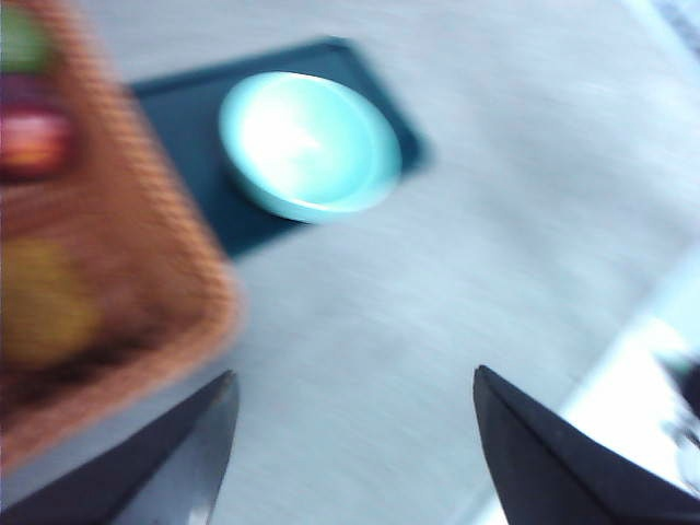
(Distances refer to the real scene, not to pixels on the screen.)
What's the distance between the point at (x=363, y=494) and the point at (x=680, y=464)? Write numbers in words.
Three hundred sixteen millimetres.
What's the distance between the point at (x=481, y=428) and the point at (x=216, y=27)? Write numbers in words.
Four hundred forty-seven millimetres.
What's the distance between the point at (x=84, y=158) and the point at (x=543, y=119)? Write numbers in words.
Four hundred ninety-four millimetres.
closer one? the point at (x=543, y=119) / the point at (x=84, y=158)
The point at (x=84, y=158).
